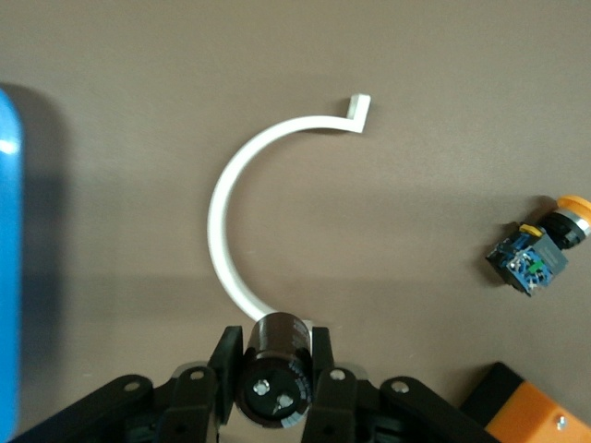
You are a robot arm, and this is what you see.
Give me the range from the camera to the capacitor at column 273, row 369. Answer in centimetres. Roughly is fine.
13
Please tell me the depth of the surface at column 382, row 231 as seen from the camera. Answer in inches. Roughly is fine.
11
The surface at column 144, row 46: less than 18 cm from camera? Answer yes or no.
no
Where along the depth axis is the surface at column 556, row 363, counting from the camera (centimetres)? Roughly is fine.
30
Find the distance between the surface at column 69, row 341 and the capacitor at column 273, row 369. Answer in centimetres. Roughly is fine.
22
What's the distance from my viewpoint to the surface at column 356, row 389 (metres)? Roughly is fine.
0.11
